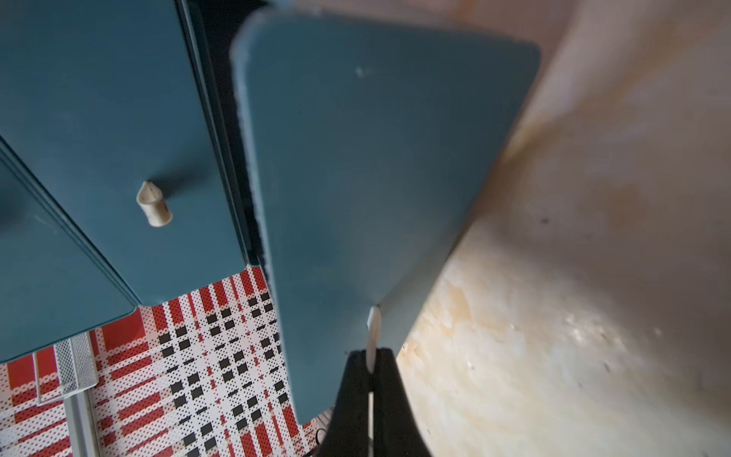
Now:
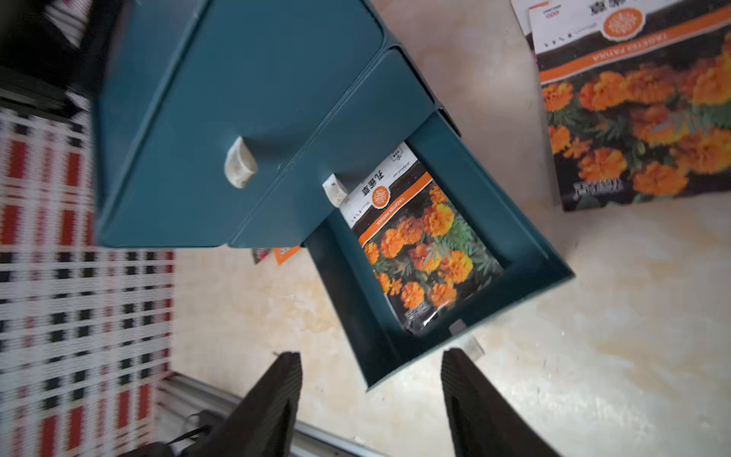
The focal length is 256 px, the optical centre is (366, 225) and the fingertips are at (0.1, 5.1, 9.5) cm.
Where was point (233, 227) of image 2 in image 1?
[118, 292]
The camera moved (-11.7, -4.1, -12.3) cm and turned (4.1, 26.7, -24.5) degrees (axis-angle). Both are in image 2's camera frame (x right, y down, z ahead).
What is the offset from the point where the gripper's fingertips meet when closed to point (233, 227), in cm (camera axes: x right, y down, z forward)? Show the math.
Match in image 1: (118, 292)
Lens distortion: small
With the camera's turn undone = (118, 292) rotated by (-4.1, -26.7, 24.5) degrees = (-404, 113)
Shift in x = -404 − 233 = -637 px
Pixels from centre = -404 − 366 = -770 px
Depth = (focal length × move right − pixels from centre × move ahead) / shift = (256 × (-11.7) − (-770) × (-12.3)) / (-637) = (-2995.2 − 9471) / (-637) = -12466.2 / (-637) = 19.6 cm
Right of the camera = (x − centre x) × depth / focal length = (233 − 366) × 19.6 / 256 = -10.2 cm
Down from the camera = (y − centre y) × depth / focal length = (227 − 225) × 19.6 / 256 = 0.2 cm
Offset = (right, down, depth) − fingertips = (-10.2, 0.2, 19.6) − (0.1, 5.1, 9.5) = (-10.3, -4.9, 10.1) cm
Would the fingertips close on that exact spot? no
